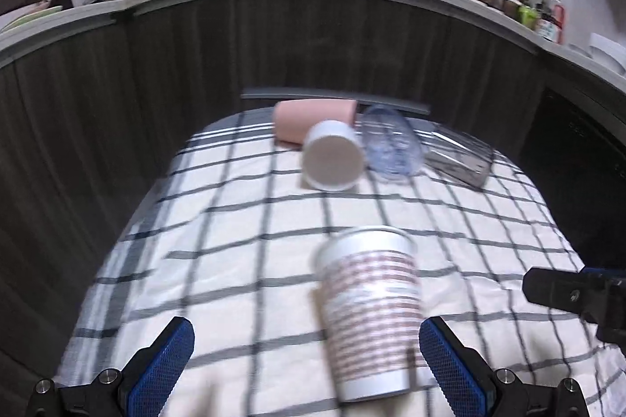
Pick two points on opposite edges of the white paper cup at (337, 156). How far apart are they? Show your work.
True span ≈ 6.4 cm
Edge pixels: (302, 156), (363, 156)
Span in pixels = 363 − 302 = 61 px
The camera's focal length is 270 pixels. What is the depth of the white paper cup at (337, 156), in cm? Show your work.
Depth = focal length × true span / span in pixels = 270 × 6.4 / 61 = 28.3 cm
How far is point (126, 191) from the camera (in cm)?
78.5
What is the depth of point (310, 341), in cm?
18.3
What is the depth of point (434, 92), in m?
0.697
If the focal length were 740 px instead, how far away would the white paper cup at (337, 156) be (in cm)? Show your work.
Depth = focal length × true span / span in pixels = 740 × 6.4 / 61 = 77.6 cm
